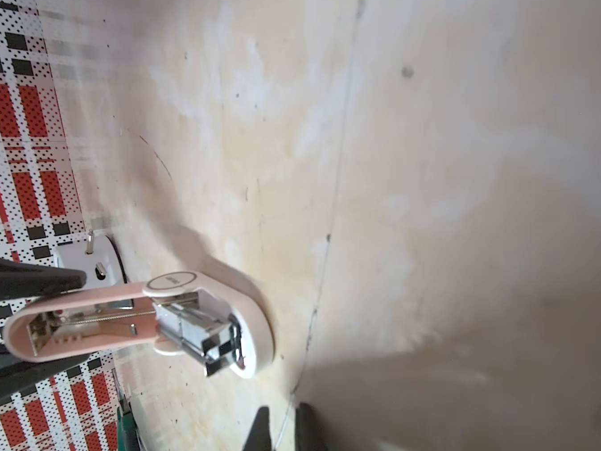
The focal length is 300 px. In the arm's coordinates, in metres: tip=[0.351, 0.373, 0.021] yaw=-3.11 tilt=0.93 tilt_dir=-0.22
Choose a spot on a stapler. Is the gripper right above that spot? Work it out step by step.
Stapler: pixel (181, 312)
Going straight down, the gripper lands at: (296, 414)
Offset right in the picture ≈ -0.045 m
Offset up in the picture ≈ 0.023 m
Picture right, in the arm's axes = (cos(yaw), sin(yaw)) = (cos(-3.11), sin(-3.11)) = (-1.000, -0.032)
Picture up, in the arm's axes = (-sin(yaw), cos(yaw)) = (0.032, -1.000)
Move = offset right * picture right + offset up * picture up = -0.045 * (-1.000, -0.032) + 0.023 * (0.032, -1.000) = (0.046, -0.022) m
New position = tip + move = (0.351, 0.373) + (0.046, -0.022) = (0.397, 0.351) m
Length of the move = sqrt(0.046^2 + (-0.022)^2) = 0.051 m
Lined up (within 0.02 m)? 0.051 >= 0.02, so no
